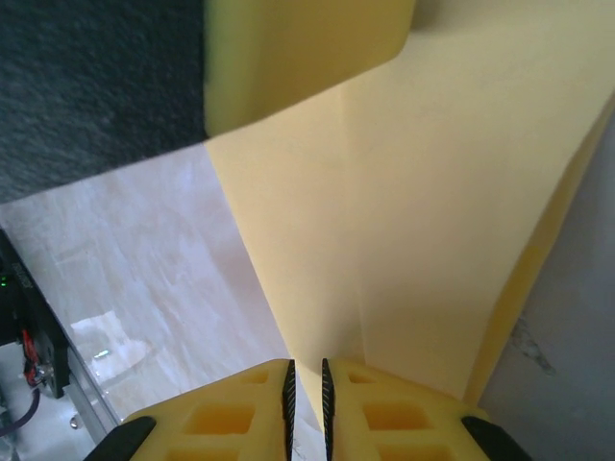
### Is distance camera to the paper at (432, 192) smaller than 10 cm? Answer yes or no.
Yes.

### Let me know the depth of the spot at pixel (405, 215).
Somewhere near 7.7 cm.

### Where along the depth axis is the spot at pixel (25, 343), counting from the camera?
I'd say 34.0 cm.

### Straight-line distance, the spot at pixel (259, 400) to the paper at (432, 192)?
Estimated: 5.1 cm.

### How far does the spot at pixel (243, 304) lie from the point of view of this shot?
Approximately 12.2 cm.

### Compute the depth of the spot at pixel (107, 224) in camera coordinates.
Roughly 18.8 cm from the viewpoint.

